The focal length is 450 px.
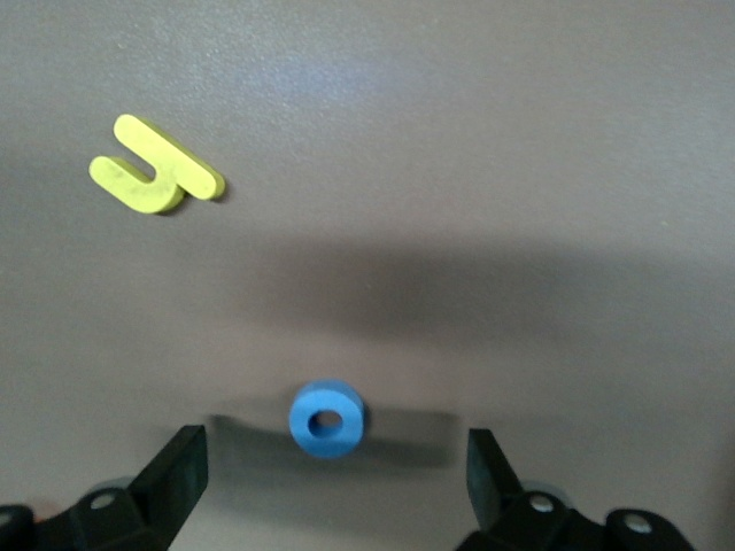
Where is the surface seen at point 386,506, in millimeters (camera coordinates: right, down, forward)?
(6, 84, 161)

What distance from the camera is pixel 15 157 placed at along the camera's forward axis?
137mm

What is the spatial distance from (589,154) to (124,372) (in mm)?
167

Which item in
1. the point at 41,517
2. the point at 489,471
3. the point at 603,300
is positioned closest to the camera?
the point at 489,471

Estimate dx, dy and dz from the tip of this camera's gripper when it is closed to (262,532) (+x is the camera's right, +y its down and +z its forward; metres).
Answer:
(-0.029, 0.035, 0.000)

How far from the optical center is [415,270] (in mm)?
142

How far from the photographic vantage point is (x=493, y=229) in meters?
0.139

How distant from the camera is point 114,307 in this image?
146 mm

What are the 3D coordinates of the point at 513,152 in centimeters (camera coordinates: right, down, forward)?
(4.3, -3.8, 13.4)

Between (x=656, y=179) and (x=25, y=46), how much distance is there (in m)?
0.193

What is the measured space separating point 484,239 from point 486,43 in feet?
0.188

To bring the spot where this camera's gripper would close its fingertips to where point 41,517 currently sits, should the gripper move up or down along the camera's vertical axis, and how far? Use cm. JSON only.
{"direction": "down", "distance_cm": 3.0}

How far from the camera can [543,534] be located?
94mm

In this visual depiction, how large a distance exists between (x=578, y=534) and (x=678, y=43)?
135 mm

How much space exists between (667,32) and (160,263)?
0.550 feet

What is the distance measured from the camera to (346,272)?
0.143 metres

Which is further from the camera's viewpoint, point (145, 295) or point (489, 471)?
point (145, 295)

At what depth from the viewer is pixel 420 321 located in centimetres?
14.6

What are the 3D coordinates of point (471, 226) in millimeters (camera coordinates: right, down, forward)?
(32, -16, 139)

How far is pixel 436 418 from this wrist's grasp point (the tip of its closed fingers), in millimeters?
37

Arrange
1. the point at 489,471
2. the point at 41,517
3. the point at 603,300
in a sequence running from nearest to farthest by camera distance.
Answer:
the point at 489,471, the point at 603,300, the point at 41,517

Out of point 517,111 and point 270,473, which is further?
point 270,473

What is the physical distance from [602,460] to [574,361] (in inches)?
1.58

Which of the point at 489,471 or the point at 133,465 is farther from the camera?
the point at 133,465

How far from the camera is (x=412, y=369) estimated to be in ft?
0.490

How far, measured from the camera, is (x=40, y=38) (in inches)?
5.09

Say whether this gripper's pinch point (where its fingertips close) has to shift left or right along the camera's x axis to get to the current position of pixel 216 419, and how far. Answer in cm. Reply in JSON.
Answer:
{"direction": "left", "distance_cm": 4.3}
